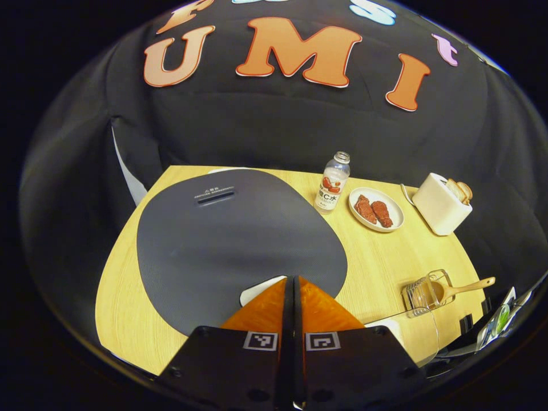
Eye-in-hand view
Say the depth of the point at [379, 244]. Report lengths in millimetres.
approximately 422 mm
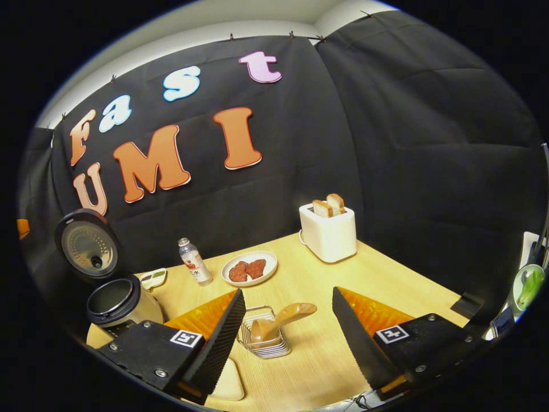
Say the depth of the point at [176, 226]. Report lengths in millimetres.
approximately 753 mm
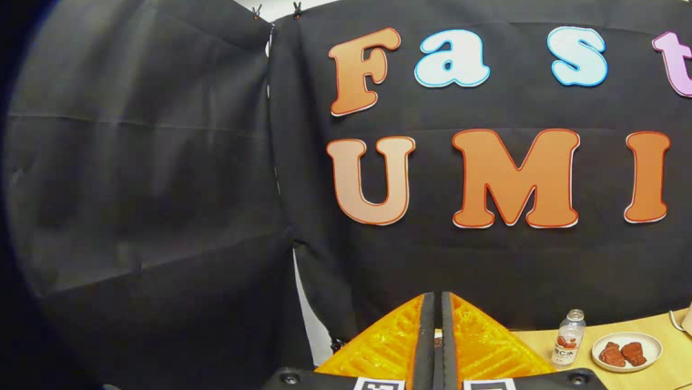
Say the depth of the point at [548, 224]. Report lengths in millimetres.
approximately 663 mm
